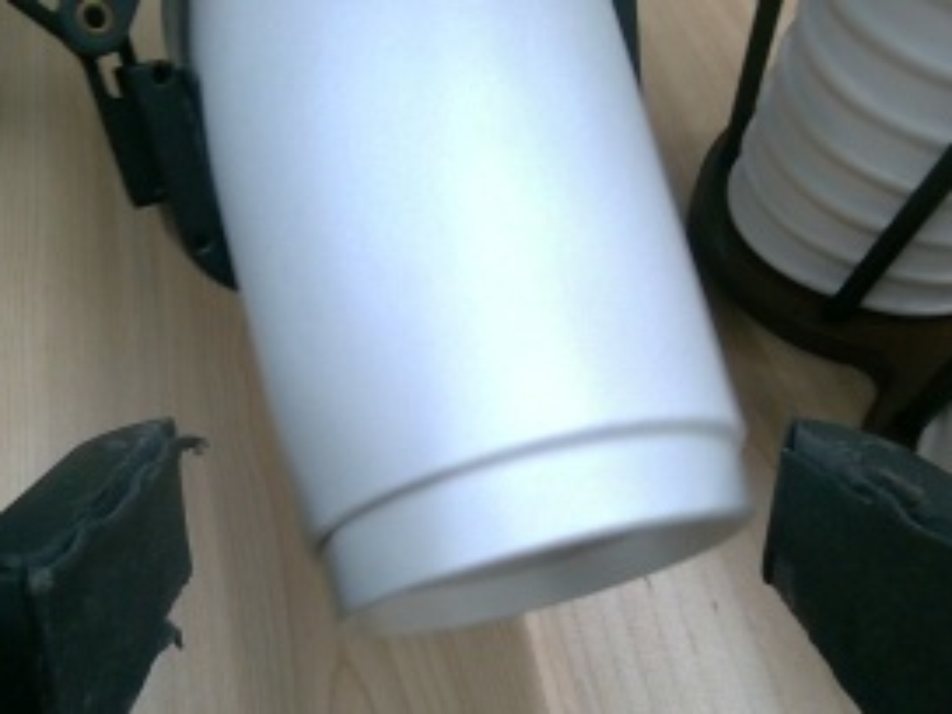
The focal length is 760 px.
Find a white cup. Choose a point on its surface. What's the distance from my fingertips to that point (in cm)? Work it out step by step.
Where the fingertips would meet: pixel (475, 463), depth ≈ 11.2 cm
White cup: pixel (484, 341), depth ≈ 9.1 cm
Ahead = object depth − fingertip depth = 9.1 − 11.2 = -2.1 cm
Right of the fingertips ≈ -0.1 cm
Down from the fingertips ≈ -1.6 cm
Straight-line distance = √(ahead² + right² + down²) = √((-2.1)² + (-0.1)² + (-1.6)²) = 2.6 cm
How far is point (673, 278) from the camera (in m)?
0.099
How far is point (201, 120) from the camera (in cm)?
11.9
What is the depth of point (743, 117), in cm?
22.5
